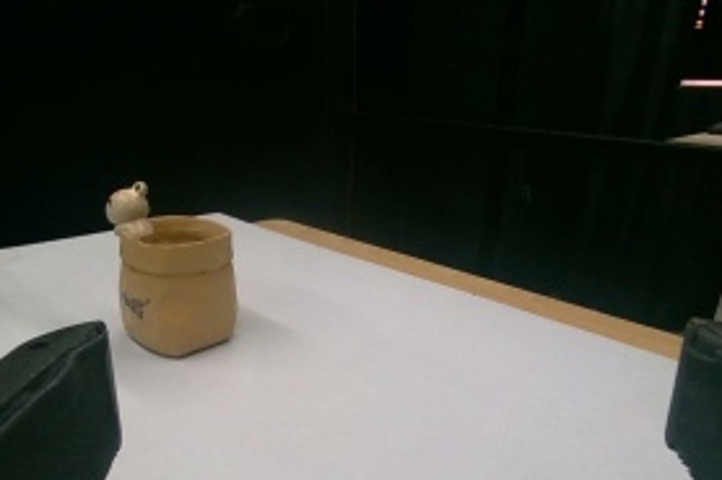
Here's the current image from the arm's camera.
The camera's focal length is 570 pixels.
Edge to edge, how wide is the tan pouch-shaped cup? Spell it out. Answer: Seventy-four millimetres.
